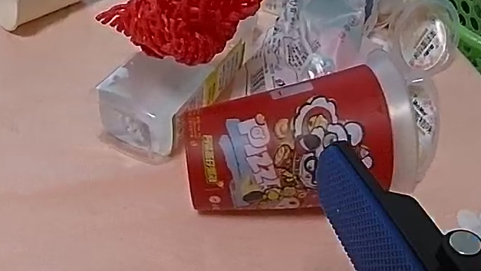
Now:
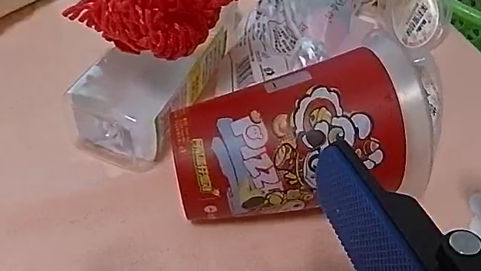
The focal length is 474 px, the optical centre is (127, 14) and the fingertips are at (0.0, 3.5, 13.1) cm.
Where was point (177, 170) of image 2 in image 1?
[188, 164]
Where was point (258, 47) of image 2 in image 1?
[272, 60]
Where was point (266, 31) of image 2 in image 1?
[281, 46]
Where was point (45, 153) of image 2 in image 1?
[69, 143]
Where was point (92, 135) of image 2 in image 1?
[114, 129]
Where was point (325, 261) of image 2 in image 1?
[322, 258]
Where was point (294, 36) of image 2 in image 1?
[306, 52]
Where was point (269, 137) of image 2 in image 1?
[271, 138]
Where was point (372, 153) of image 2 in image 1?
[363, 159]
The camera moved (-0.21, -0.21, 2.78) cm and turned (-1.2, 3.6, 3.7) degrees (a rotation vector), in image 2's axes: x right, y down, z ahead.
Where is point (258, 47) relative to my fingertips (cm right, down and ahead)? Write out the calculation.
In image 1: (272, 60)
Lens distortion: too large to triangulate
Depth by eye ≈ 29.5 cm
Right of the camera ≈ 8.4 cm
Down from the camera ≈ 2.1 cm
Offset = (right, down, depth) − fingertips = (8.4, 2.1, 29.5) − (0.0, 3.5, 13.1) = (8.4, -1.4, 16.4) cm
Is that point where the fingertips would close? no
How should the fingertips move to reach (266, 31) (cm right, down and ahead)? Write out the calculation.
In image 1: (281, 46)
Lens distortion: too large to triangulate
Depth by eye ≈ 30.6 cm
Right of the camera ≈ 9.3 cm
Down from the camera ≈ 1.1 cm
Offset = (right, down, depth) − fingertips = (9.3, 1.1, 30.6) − (0.0, 3.5, 13.1) = (9.3, -2.4, 17.5) cm
Is that point where the fingertips would close? no
